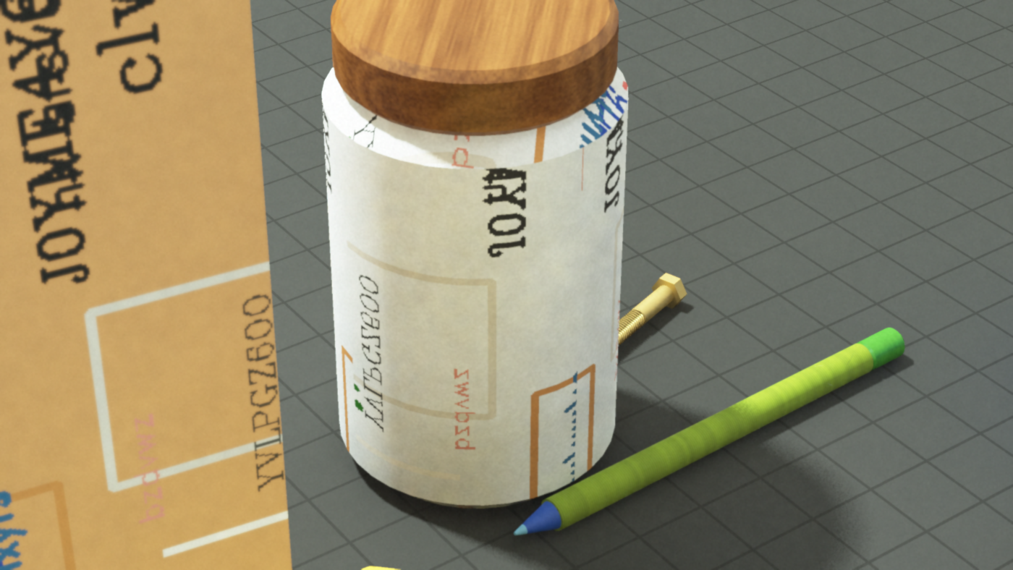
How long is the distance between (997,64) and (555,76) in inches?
11.09

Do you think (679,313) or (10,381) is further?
(679,313)

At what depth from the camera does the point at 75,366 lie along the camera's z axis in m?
0.30

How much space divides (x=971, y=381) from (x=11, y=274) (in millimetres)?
292

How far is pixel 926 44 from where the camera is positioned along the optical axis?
2.178ft

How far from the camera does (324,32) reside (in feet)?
2.20

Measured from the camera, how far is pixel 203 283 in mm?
307

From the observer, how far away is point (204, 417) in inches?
12.59

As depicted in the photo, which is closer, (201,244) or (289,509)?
(201,244)

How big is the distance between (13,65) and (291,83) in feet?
1.21

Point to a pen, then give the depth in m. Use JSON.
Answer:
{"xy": [713, 433], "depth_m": 0.487}

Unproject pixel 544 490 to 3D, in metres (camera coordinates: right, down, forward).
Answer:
(0.009, 0.047, 0.469)

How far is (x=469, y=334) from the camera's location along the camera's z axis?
0.44 metres

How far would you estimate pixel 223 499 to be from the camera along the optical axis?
330 mm

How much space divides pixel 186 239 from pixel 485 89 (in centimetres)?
12.0

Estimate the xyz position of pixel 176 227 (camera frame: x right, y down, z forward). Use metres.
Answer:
(-0.048, -0.008, 0.299)

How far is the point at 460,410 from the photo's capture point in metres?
0.45

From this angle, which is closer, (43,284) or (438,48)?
(43,284)
